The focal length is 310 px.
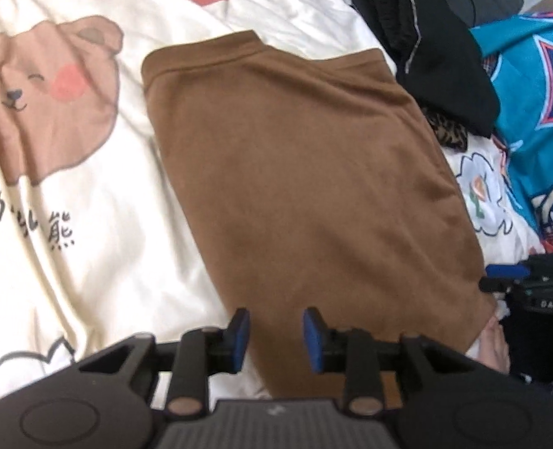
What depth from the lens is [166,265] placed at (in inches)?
7.49

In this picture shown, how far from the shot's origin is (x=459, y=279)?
0.269 meters

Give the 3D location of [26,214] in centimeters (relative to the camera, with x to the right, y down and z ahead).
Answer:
(-16.5, -1.0, 15.4)

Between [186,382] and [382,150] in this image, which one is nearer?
[186,382]

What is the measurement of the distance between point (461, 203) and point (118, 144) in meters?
0.326

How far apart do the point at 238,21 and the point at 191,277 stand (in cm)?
27.4

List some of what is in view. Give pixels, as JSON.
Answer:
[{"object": "cartoon bear", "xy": [29, 91]}, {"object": "turquoise patterned cloth", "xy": [549, 115]}]

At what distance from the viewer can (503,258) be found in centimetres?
35.7

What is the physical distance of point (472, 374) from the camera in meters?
0.061

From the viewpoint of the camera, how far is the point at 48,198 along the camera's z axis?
0.542 feet

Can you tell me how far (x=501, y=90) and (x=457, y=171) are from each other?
25.0 centimetres

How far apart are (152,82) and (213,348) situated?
0.616 ft

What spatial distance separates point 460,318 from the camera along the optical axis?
0.253m

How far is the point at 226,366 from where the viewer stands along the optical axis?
0.093 metres

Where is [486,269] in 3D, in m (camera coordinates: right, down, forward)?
(0.240, 0.047, 0.290)

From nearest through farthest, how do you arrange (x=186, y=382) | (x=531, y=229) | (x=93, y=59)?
(x=186, y=382) → (x=93, y=59) → (x=531, y=229)

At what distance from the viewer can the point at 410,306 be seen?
0.232m

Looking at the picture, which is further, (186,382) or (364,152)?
(364,152)
